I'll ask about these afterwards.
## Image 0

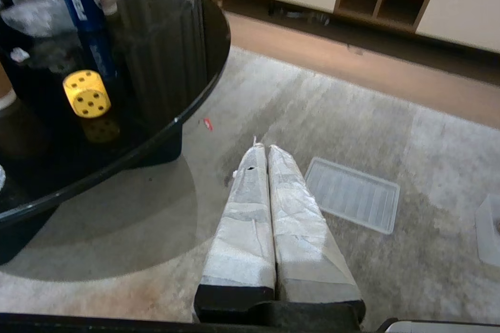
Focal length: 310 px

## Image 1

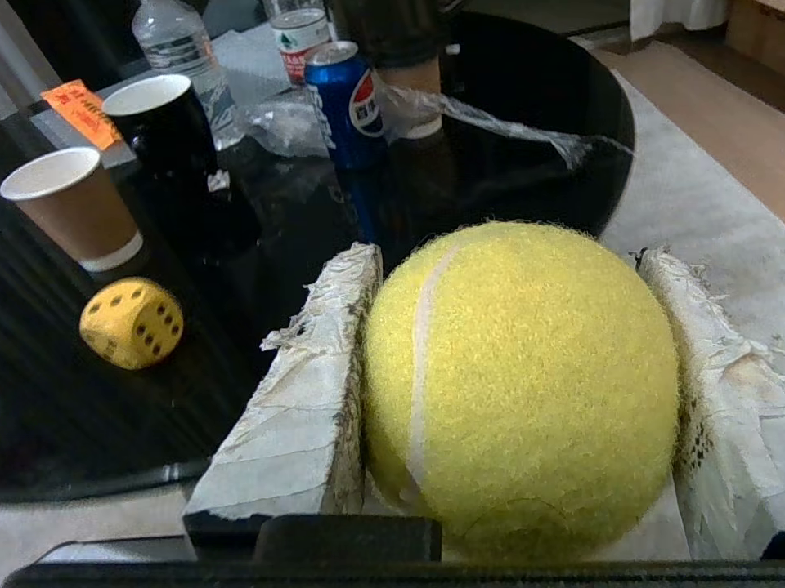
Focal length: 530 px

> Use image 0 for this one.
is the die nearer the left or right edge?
left
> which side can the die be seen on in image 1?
left
